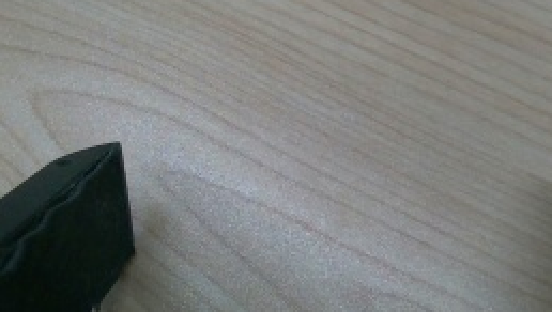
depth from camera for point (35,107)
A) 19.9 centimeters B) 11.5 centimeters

B

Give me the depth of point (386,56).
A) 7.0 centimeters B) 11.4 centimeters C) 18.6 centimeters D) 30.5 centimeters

B

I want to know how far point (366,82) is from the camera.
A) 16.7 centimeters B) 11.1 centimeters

B

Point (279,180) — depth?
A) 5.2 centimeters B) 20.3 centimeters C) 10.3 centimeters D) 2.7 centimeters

C

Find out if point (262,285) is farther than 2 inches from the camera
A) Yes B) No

A

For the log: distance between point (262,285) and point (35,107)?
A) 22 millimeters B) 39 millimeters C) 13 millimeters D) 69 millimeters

D

